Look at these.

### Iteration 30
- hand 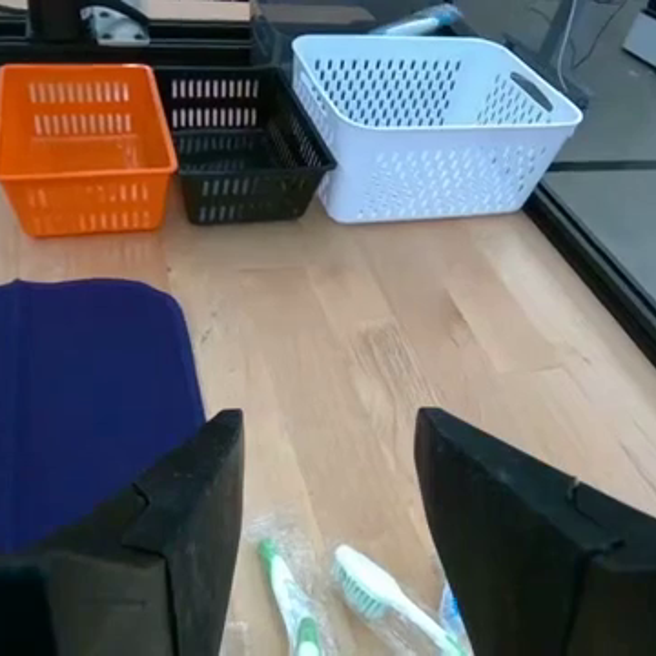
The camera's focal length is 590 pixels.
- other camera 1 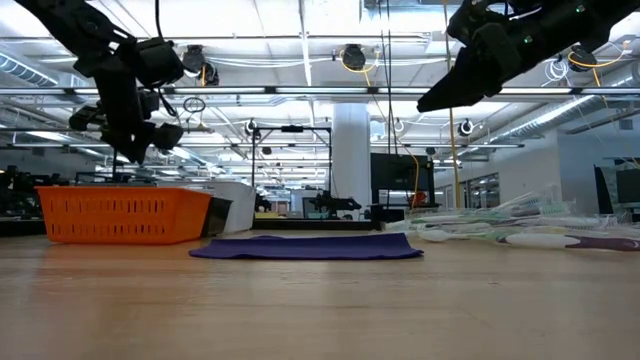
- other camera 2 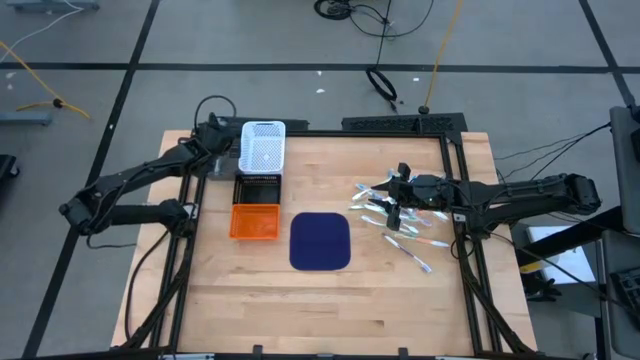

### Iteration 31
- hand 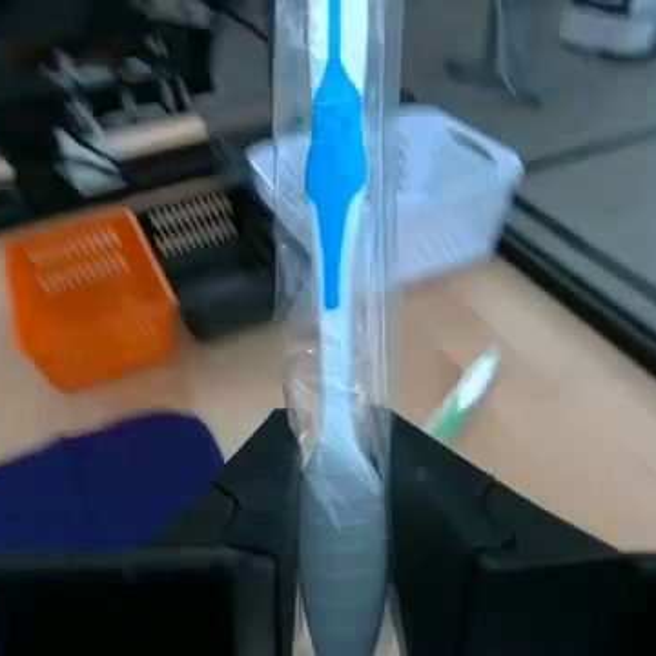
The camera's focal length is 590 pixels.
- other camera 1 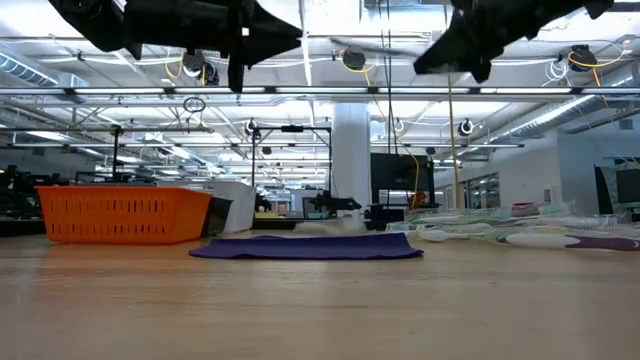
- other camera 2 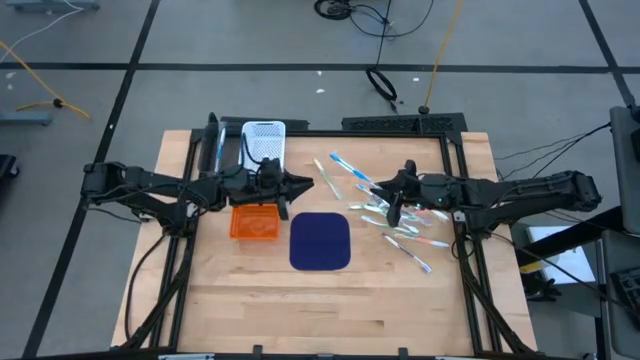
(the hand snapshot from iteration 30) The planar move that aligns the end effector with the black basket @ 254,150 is 2.6cm to the left and 2.3cm up.
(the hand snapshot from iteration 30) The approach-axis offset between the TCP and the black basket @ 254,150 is 43.4cm.
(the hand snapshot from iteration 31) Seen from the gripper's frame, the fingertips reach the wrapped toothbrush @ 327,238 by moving 0.1cm to the left, 3.6cm up and 0.1cm forward.
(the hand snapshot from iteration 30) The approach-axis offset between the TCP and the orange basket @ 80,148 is 40.0cm.
